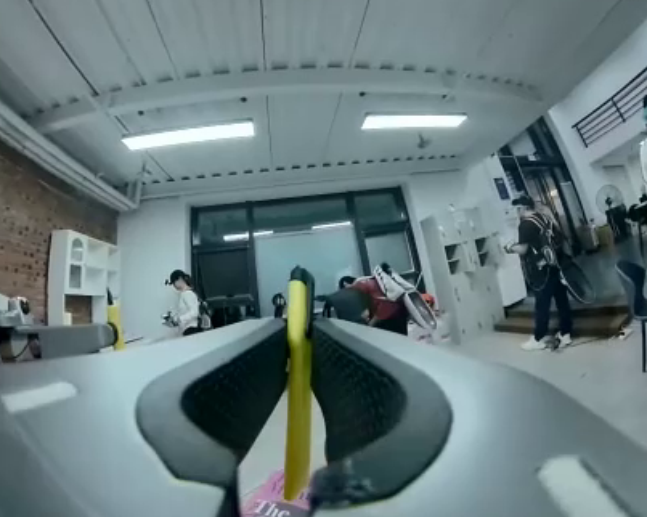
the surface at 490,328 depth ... 3176 millimetres.
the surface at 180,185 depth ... 3095 millimetres.
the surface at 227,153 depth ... 2625 millimetres.
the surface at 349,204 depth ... 3902 millimetres.
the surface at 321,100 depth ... 2003 millimetres.
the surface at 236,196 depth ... 3416 millimetres.
